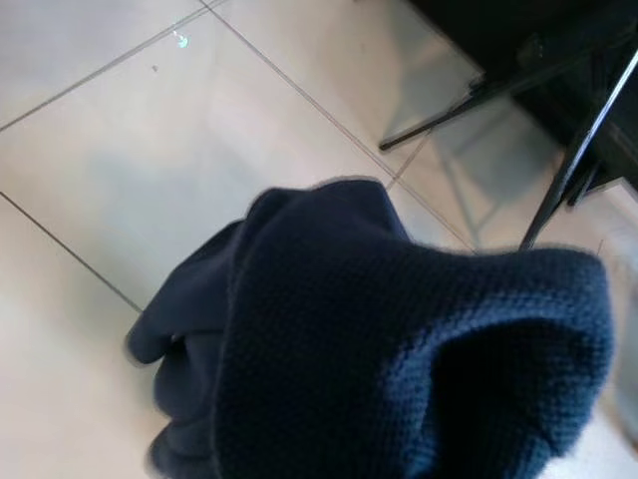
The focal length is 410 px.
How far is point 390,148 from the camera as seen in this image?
1078 millimetres

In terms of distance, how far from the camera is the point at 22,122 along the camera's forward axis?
81.1 centimetres

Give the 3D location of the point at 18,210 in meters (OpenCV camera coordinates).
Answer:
(-0.568, -0.054, 0.752)

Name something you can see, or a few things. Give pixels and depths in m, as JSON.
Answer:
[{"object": "dark blue knitted garment", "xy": [399, 350], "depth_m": 0.065}]

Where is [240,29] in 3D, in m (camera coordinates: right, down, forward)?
(-0.215, -0.546, 1.054)

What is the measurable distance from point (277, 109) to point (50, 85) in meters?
0.490

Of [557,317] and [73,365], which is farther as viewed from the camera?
[73,365]

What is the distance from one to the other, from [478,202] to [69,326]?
3.318ft

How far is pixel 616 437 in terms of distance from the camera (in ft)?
3.485

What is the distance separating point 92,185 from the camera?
31.91 inches

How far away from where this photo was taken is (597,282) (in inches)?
2.58

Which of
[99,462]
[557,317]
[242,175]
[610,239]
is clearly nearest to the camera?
[557,317]

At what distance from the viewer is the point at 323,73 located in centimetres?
109.5

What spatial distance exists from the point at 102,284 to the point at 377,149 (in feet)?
2.347

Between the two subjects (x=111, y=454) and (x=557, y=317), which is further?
(x=111, y=454)

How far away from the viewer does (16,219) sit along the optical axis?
2.446 ft

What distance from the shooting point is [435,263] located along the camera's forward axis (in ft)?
0.215

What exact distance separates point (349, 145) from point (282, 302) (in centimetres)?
100.6
